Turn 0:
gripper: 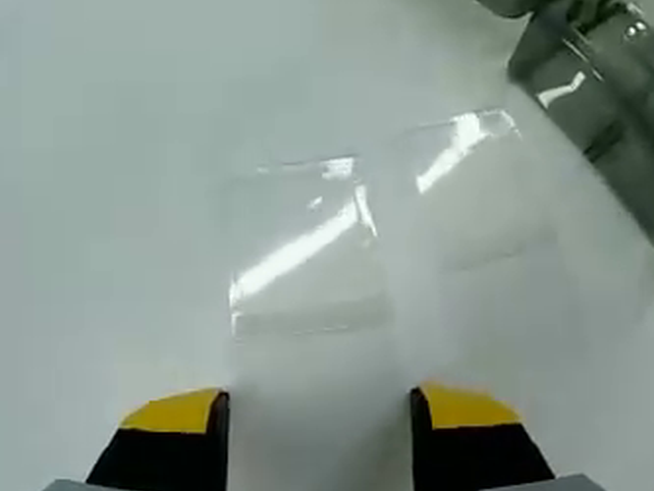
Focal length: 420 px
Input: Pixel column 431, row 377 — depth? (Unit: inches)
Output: 5.0 inches
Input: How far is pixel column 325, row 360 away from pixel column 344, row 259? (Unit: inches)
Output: 1.3 inches
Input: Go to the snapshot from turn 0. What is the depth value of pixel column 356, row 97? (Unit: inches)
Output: 6.2 inches
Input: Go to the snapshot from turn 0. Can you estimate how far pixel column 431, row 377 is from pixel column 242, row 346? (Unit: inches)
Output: 2.4 inches
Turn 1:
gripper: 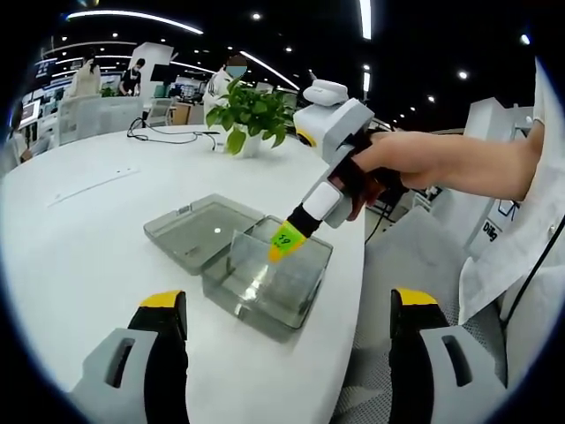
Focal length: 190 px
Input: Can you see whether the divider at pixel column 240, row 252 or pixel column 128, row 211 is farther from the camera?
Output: pixel column 128, row 211
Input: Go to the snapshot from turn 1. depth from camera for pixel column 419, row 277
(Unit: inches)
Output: 8.3 inches
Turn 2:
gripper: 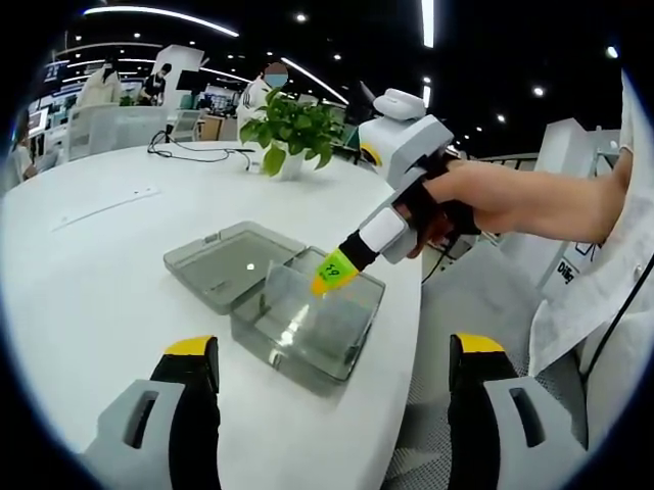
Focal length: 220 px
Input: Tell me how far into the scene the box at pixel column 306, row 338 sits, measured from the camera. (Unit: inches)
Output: 8.4 inches
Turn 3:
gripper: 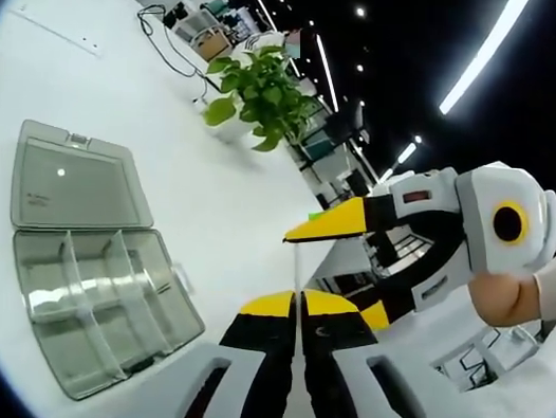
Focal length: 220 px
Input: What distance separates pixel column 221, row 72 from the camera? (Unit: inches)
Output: 19.8 inches
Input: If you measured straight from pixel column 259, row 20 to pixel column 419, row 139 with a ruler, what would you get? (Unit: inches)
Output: 176.7 inches
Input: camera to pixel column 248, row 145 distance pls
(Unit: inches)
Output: 34.1 inches
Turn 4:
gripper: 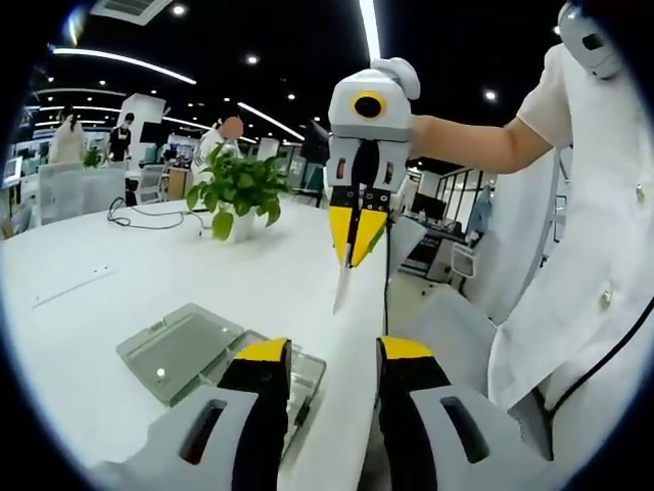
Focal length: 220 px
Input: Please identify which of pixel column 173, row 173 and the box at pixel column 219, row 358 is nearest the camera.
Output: the box at pixel column 219, row 358
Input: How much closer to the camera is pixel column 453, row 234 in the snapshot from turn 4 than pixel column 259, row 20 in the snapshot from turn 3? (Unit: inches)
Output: 42.9 inches
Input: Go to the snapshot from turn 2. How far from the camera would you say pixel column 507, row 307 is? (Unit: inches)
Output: 7.8 inches
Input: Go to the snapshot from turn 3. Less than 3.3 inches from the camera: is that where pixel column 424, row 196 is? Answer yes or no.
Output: no
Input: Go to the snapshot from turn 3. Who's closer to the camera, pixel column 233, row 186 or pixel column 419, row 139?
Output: pixel column 233, row 186
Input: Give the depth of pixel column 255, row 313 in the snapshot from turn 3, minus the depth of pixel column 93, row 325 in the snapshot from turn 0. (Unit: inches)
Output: -1.8 inches
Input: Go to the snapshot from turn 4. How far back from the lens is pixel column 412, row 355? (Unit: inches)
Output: 3.3 inches
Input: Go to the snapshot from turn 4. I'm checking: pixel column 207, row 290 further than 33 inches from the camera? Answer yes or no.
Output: no
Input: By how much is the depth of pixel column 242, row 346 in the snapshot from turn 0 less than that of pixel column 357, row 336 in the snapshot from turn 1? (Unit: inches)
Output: 2.8 inches
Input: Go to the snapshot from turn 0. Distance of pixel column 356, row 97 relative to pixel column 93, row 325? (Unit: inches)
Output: 5.2 inches
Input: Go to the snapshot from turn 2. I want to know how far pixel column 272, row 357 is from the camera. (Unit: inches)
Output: 6.3 inches
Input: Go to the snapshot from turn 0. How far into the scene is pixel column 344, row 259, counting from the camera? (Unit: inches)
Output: 5.4 inches
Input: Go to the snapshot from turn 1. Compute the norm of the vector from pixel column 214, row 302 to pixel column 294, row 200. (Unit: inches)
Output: 13.6 inches
